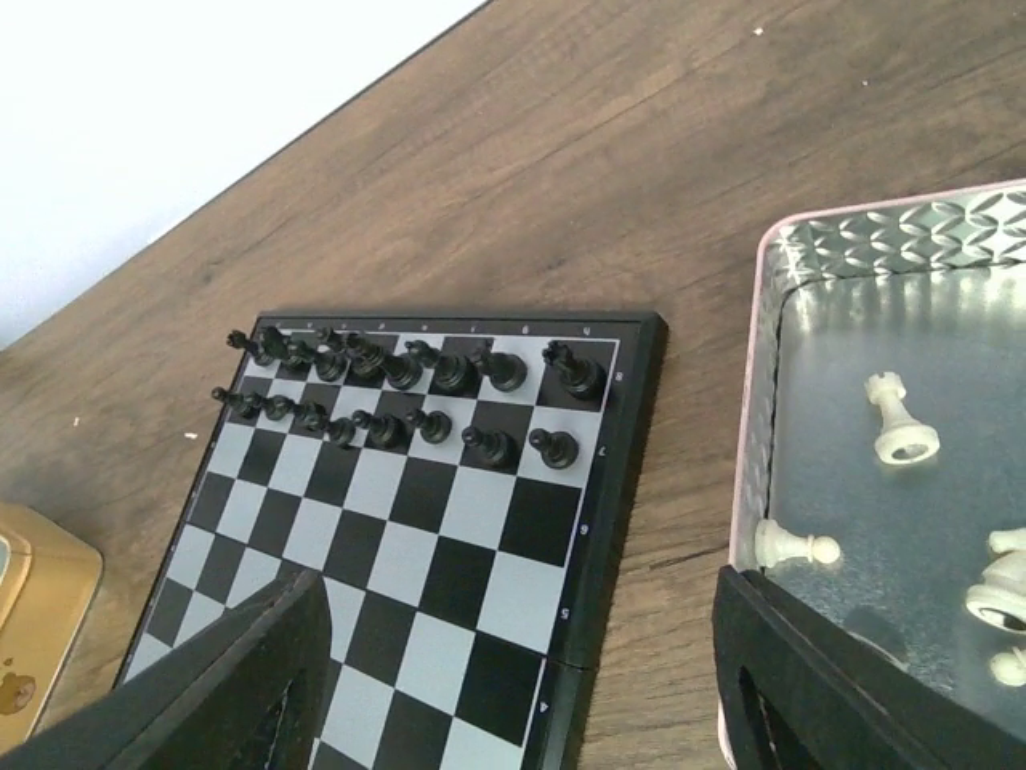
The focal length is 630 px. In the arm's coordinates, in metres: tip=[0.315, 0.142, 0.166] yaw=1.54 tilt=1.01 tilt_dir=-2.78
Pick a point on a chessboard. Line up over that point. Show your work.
Chessboard: at (443, 464)
Spot straight below the gripper: (751, 658)
Gap right in the image: about -0.120 m
Gap up in the image: about 0.084 m
Image right, in the arm's axes = (cos(yaw), sin(yaw)) = (cos(1.54), sin(1.54)) = (0.031, 1.000)
Image up, in the arm's axes = (-sin(yaw), cos(yaw)) = (-1.000, 0.031)
Move = gap right * image right + gap up * image up = -0.120 * (0.031, 1.000) + 0.084 * (-1.000, 0.031) = (-0.088, -0.117) m
New position = tip + move = (0.315, 0.142) + (-0.088, -0.117) = (0.227, 0.025) m
Distance to move = sqrt((-0.088)^2 + (-0.117)^2) = 0.146 m
Already lined up (within 0.02 m)? 0.146 >= 0.02, so no
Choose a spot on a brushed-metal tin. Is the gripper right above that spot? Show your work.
Brushed-metal tin: at (906, 287)
Spot straight below the gripper: (751, 658)
Gap right in the image: about 0.074 m
Gap up in the image: about 0.121 m
Image right, in the arm's axes = (cos(yaw), sin(yaw)) = (cos(1.54), sin(1.54)) = (0.031, 1.000)
Image up, in the arm's axes = (-sin(yaw), cos(yaw)) = (-1.000, 0.031)
Move = gap right * image right + gap up * image up = 0.074 * (0.031, 1.000) + 0.121 * (-1.000, 0.031) = (-0.119, 0.078) m
New position = tip + move = (0.315, 0.142) + (-0.119, 0.078) = (0.196, 0.220) m
Distance to move = sqrt((-0.119)^2 + 0.078^2) = 0.142 m
Lined up (within 0.02 m)? 0.142 >= 0.02, so no
